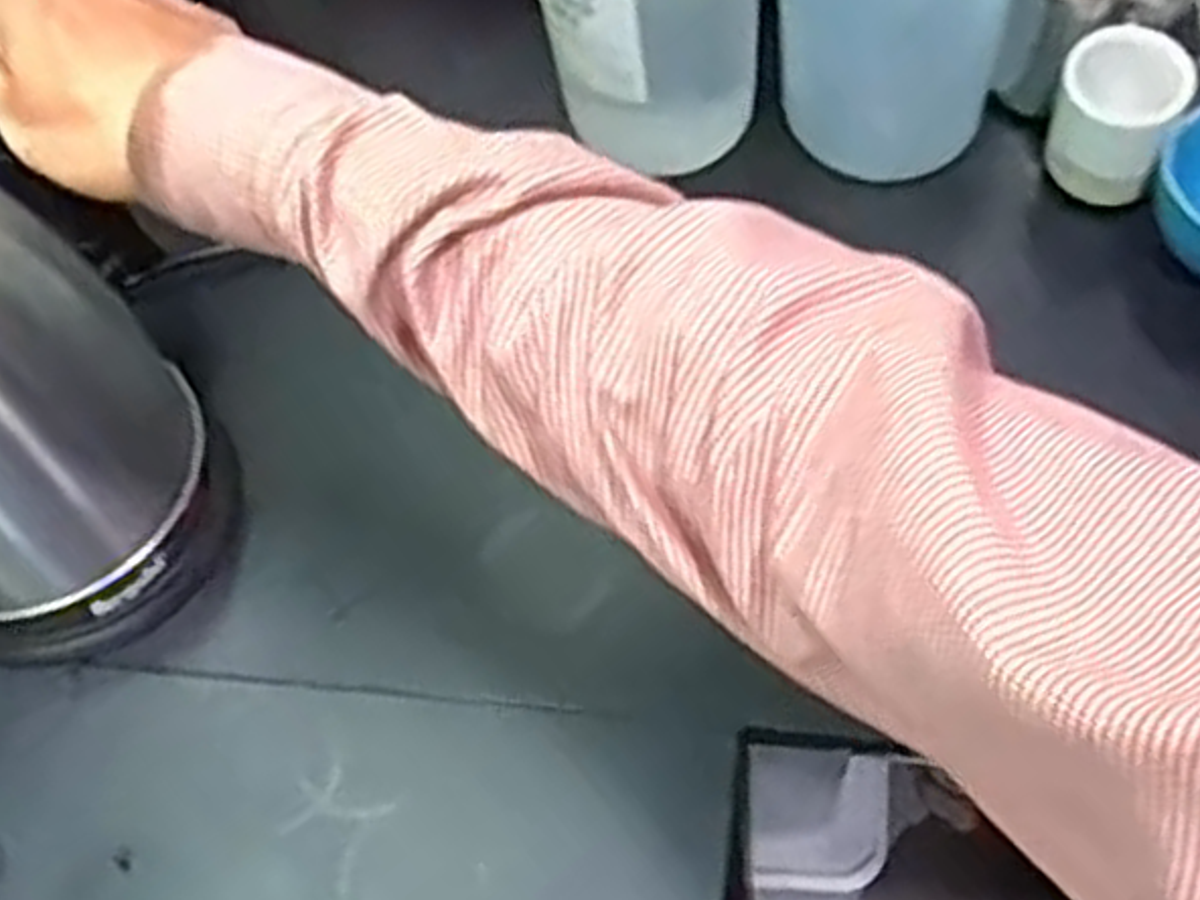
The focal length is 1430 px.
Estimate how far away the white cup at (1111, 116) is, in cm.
76.0
